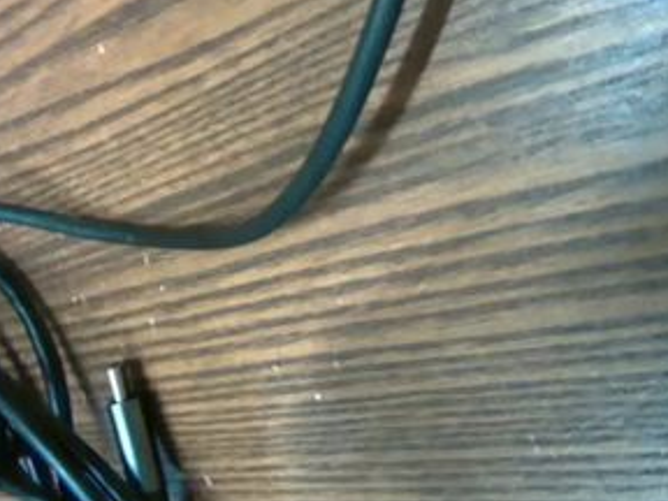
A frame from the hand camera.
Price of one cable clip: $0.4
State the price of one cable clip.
$0.4
What depth does the camera see the surface at 407,91 at in inches?
Around 4.5 in
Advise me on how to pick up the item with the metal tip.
Grip its housing, not the tip.
Please tell me the depth of the metal plug near 133,425 as seen from the camera. (Unit: inches)
Around 6.6 in
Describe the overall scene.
Dark cables lie on a brown wooden surface with dark streaky grain. One cable curves across the upper left, while others are bunched in the lower left corner beside a connector with a shiny metal tip. Small pale specks are scattered over the wood, and the right side is mostly clear.
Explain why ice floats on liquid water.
Ice floats because it is less dense than liquid water.
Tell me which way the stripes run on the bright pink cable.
No cable is pink; they're dark and plain.
Check: the surface at 307,216 nearer than 8.3 in to camera?
Yes
